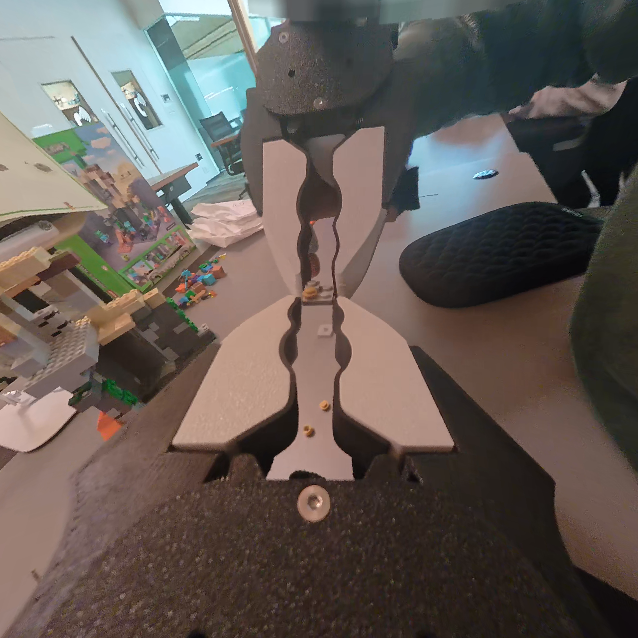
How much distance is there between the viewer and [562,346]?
0.646 ft

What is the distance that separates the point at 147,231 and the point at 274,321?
58.2 centimetres

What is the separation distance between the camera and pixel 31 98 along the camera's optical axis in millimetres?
3390

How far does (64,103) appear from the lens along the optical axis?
12.094ft

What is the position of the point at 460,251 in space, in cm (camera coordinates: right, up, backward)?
(15.0, 7.2, -28.4)

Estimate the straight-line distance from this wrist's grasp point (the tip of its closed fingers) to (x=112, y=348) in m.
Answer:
0.26

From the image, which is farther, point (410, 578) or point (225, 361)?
point (225, 361)

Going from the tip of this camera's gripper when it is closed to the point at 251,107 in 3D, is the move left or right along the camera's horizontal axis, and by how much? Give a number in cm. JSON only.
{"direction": "left", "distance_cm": 3.7}

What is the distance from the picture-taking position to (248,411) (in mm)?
70

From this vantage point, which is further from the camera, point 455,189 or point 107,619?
point 455,189

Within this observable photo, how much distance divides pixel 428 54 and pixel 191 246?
0.59 metres

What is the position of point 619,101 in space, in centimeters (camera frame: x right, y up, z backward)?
(68.1, 49.3, -60.8)

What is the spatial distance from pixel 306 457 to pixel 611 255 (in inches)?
8.89

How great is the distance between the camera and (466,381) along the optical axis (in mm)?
201

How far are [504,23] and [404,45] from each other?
0.244 ft

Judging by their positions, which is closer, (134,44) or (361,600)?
(361,600)

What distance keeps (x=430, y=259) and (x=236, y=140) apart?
3.67 m

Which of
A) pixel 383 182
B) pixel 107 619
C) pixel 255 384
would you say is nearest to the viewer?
pixel 107 619

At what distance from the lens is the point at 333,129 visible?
0.490 ft

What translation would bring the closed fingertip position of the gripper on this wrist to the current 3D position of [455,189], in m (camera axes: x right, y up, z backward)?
(0.223, 0.201, -0.290)

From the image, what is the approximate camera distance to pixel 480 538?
0.148ft

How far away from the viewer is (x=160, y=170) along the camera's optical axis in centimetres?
485.1

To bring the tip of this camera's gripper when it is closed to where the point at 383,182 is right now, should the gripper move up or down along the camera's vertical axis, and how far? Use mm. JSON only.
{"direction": "up", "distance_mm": 60}

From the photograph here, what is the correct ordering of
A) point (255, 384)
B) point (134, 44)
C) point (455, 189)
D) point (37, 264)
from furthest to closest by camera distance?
point (134, 44)
point (455, 189)
point (37, 264)
point (255, 384)

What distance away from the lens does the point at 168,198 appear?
1.90 metres

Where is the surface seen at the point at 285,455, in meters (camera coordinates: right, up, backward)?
(-0.026, -0.104, -0.204)

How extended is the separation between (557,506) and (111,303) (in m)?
0.38
